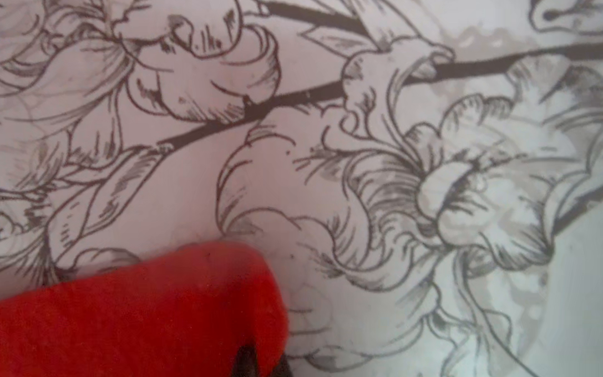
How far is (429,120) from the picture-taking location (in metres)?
0.095

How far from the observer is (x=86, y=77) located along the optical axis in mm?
89

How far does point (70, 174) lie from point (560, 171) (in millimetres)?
123

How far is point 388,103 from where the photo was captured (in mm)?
94

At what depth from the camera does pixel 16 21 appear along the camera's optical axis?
86 mm

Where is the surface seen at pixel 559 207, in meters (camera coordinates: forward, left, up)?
(0.099, -0.062, -0.004)

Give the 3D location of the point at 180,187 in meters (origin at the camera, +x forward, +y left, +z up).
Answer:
(0.094, 0.032, 0.000)

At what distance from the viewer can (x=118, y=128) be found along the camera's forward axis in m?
0.091

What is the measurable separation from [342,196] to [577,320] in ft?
0.213

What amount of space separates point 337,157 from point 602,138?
63 millimetres

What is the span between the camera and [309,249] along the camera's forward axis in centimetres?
9.8

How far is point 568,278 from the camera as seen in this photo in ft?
0.334

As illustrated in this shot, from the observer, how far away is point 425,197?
0.320ft

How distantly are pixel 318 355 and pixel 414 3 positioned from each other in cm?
8.7

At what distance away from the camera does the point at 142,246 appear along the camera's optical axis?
9.6 cm

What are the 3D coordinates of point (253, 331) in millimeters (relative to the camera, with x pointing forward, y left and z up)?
(92, 12, -32)

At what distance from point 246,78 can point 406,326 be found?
0.072 m

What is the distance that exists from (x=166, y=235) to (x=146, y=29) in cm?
5.0
